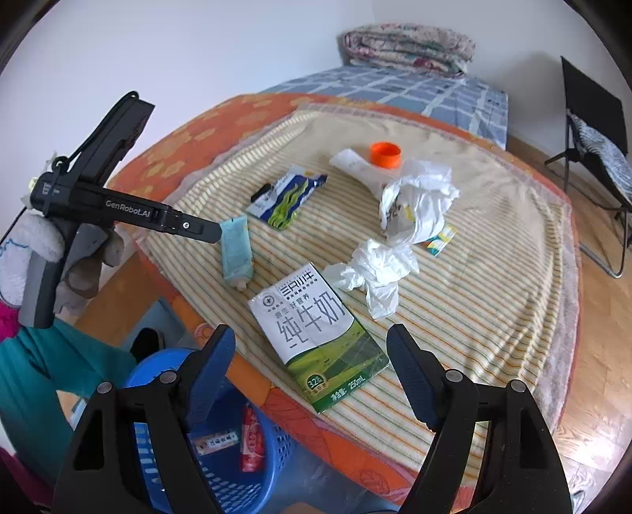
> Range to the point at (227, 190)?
Approximately 342 millimeters
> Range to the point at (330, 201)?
Approximately 298 millimeters
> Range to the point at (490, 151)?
Approximately 376 millimeters
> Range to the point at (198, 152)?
Approximately 496 millimeters
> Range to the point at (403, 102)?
Approximately 593 millimeters
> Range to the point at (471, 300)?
Approximately 202 millimeters
